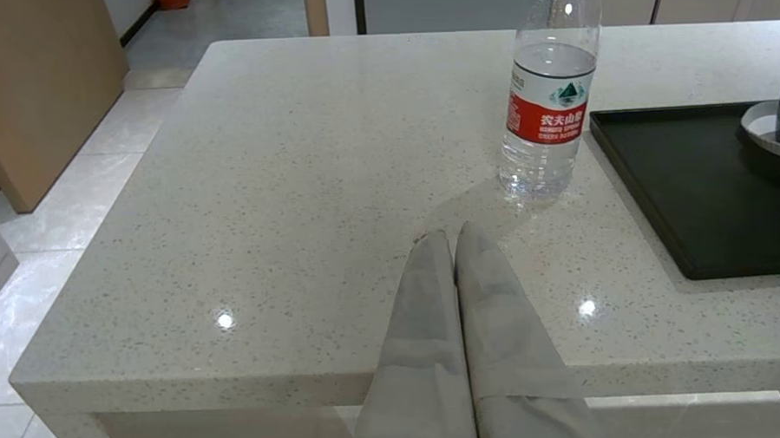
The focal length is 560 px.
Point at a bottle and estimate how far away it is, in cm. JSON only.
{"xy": [560, 32], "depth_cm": 39.4}
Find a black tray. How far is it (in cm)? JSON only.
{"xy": [752, 212], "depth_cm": 46.3}
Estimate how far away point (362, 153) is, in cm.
56.5
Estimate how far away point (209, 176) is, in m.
0.544
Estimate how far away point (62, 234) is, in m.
2.083
